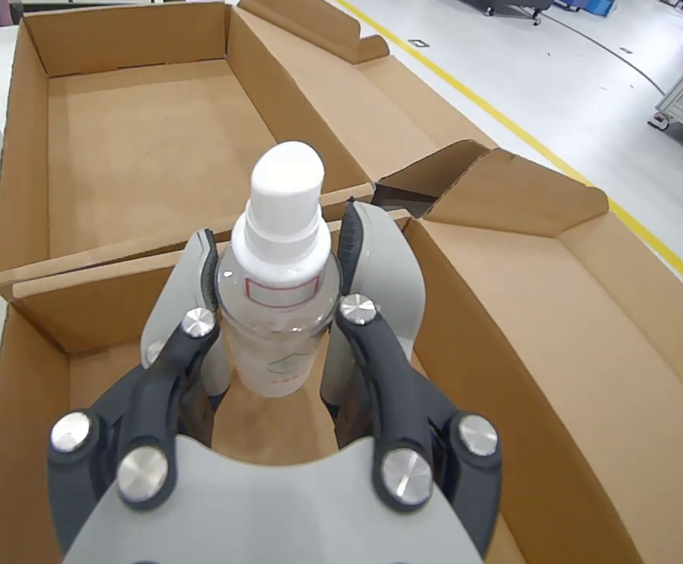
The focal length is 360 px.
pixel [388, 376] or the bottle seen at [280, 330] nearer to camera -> pixel [388, 376]
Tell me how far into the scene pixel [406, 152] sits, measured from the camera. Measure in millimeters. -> 311 millimeters
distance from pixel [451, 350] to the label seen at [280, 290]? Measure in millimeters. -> 152 millimeters
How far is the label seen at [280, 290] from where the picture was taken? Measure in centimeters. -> 9.3 centimeters
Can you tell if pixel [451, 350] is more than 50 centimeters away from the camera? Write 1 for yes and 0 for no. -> 0
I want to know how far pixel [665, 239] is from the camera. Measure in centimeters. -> 155.8 centimeters
